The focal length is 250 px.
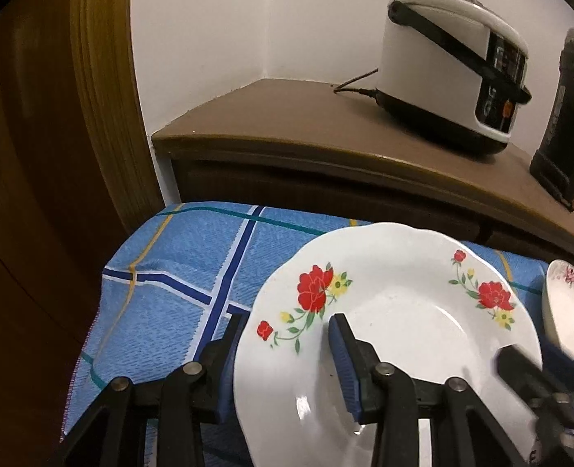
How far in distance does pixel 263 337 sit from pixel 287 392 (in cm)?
2.7

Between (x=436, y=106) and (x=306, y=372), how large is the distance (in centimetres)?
28.5

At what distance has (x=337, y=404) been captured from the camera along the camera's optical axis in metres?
0.100

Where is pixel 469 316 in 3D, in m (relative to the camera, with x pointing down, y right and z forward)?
(0.052, 0.122, 0.128)

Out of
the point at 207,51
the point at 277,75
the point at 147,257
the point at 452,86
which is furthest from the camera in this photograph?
the point at 277,75

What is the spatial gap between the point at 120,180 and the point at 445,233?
32.9 centimetres

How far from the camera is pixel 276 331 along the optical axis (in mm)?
107

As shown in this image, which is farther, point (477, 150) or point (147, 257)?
point (477, 150)

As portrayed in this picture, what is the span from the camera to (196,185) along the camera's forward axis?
0.274 metres

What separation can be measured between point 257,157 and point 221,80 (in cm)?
22.3

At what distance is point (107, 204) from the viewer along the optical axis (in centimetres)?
19.3

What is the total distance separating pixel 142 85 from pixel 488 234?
0.396 m

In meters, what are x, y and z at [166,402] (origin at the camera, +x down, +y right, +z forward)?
(0.049, -0.036, 0.056)

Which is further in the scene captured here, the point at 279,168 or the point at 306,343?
the point at 279,168

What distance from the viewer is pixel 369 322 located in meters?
0.134

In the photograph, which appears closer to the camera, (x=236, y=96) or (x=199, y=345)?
(x=199, y=345)

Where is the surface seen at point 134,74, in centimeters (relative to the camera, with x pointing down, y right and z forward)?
(-15.0, -13.8, 16.5)

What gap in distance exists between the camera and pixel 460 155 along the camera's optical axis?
24.3cm

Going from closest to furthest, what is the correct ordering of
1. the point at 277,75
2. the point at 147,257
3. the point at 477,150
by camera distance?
the point at 147,257, the point at 477,150, the point at 277,75

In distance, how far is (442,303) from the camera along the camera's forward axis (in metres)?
0.140

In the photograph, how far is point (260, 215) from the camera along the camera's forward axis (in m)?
0.202

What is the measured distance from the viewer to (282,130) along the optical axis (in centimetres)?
23.3

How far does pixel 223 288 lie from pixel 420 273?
0.415 feet
